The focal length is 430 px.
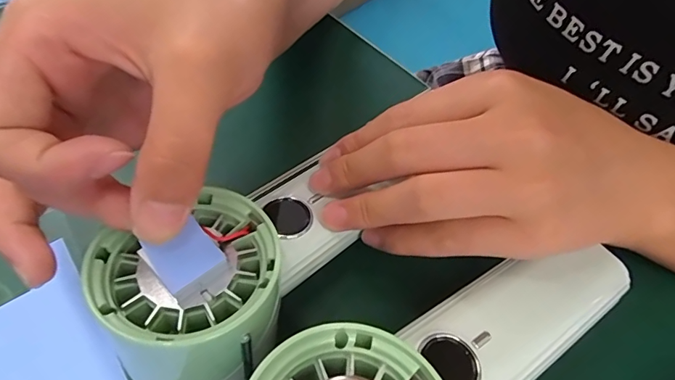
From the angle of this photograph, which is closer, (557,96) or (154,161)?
(154,161)

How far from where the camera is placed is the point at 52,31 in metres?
0.123

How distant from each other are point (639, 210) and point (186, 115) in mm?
185

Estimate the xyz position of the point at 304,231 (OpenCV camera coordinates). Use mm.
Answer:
(-14, 17, 179)

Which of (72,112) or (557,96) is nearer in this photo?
(72,112)

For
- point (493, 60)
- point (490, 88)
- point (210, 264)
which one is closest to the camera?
point (210, 264)

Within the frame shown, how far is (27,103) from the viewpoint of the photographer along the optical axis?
0.403ft

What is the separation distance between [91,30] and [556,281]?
192 millimetres

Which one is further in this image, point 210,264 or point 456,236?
point 456,236

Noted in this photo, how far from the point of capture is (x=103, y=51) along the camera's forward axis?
13.2cm

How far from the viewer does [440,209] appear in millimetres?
158

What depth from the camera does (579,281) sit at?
18.4 centimetres

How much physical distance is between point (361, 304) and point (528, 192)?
0.315ft

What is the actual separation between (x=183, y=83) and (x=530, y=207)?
0.129 m

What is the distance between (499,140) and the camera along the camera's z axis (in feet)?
0.517

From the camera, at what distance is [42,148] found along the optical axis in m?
0.122

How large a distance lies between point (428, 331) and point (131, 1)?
0.491ft

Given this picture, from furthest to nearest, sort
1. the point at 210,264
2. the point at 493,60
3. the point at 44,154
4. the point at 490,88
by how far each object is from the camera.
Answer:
the point at 493,60, the point at 490,88, the point at 210,264, the point at 44,154

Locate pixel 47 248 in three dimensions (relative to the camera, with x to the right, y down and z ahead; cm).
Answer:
(-10.1, 2.0, 15.1)

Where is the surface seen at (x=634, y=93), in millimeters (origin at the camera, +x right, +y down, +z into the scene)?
(154, -50, 225)

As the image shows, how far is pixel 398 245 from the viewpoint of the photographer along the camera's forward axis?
18.3cm

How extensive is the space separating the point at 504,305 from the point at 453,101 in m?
0.083

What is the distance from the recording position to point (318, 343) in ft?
0.449
